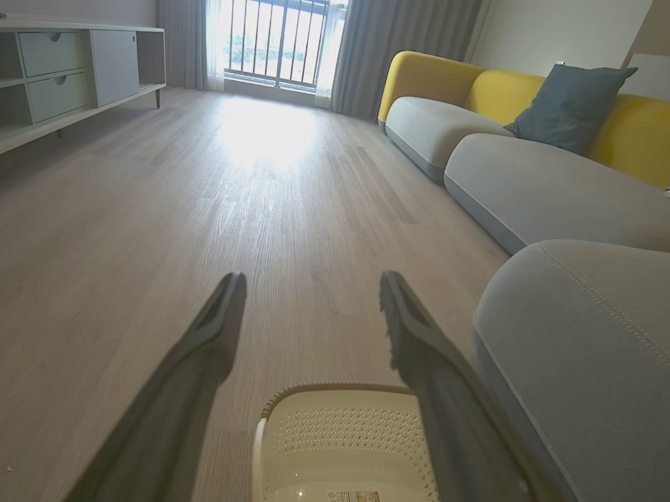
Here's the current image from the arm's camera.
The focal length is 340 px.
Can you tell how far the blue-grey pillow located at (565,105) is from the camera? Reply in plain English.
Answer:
By my estimate, the blue-grey pillow located at (565,105) is 1.62 m from the camera.
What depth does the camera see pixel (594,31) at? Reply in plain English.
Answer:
Measured from the camera, pixel (594,31) is 1.97 m away.
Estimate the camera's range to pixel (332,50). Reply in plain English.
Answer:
In this image, the depth of pixel (332,50) is roughly 3.30 m.
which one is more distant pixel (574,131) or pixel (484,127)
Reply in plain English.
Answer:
Of pixel (574,131) and pixel (484,127), the one sitting further away is pixel (484,127).
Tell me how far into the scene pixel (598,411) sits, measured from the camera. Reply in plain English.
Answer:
The camera is separated from pixel (598,411) by 0.46 m.
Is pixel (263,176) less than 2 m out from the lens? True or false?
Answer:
True.
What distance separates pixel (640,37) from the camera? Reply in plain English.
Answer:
Measured from the camera, pixel (640,37) is 1.73 m away.
